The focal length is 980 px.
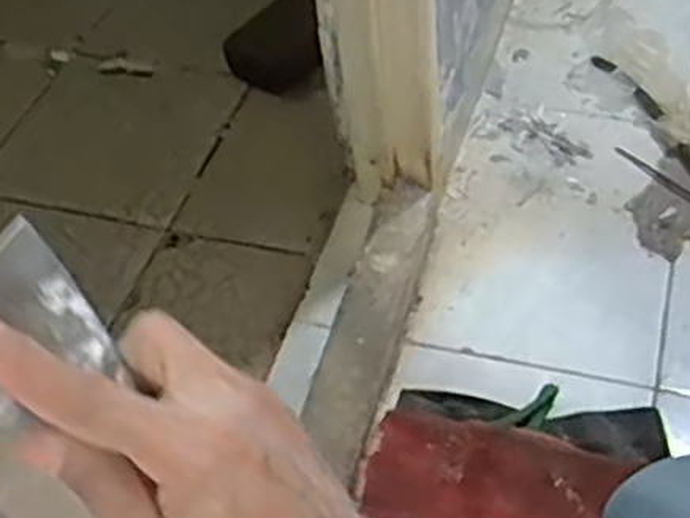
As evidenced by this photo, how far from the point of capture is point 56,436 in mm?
344

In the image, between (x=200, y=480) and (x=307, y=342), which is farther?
(x=307, y=342)

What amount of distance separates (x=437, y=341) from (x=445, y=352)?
0.022 metres

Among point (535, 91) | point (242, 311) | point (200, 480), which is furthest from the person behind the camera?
point (535, 91)

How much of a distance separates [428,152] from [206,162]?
345 mm

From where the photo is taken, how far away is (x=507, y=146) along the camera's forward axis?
125.0 cm

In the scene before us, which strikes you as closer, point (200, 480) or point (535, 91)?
point (200, 480)

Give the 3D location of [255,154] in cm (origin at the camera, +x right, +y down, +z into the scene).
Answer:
(-11.7, -13.7, 128.9)

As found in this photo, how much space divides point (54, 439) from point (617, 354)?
789mm

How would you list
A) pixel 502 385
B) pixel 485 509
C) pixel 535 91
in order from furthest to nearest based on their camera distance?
pixel 535 91
pixel 502 385
pixel 485 509

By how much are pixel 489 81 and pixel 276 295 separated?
448 millimetres

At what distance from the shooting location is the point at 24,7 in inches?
75.87

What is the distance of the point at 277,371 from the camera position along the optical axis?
3.607 feet

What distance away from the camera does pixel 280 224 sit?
123.6cm

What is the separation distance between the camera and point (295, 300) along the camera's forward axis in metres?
1.170

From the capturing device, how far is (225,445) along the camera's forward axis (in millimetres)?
333

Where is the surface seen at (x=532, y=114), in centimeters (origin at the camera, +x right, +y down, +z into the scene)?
(24.9, -19.2, 128.3)

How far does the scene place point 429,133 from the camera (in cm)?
107.4

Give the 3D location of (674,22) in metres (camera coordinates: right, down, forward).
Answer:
(0.464, -0.331, 1.335)

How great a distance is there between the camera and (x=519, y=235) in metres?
1.152

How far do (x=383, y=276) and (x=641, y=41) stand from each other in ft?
1.650

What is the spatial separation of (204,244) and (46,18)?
2.944 ft

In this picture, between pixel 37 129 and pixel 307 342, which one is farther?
pixel 37 129
